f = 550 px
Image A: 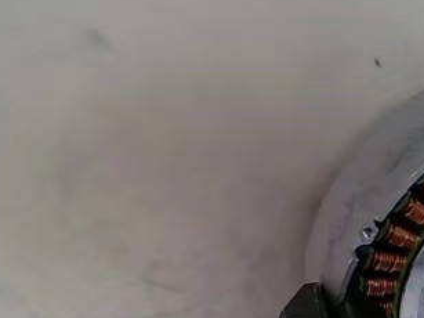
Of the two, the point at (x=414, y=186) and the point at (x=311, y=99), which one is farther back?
the point at (x=311, y=99)

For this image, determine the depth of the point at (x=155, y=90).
4.5 inches

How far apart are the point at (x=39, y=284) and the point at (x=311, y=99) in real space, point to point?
2.8 inches

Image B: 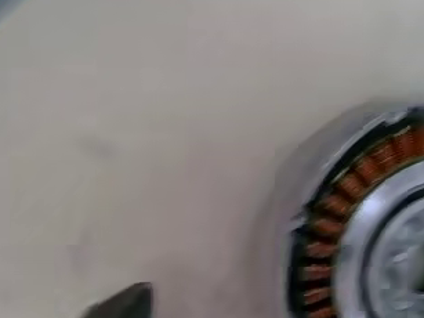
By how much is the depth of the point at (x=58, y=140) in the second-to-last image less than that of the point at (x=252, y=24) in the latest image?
1.3 inches

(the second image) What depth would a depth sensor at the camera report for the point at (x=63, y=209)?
5.4 inches

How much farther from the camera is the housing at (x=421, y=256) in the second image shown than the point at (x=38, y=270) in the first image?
1.0 inches

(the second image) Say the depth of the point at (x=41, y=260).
5.4 inches

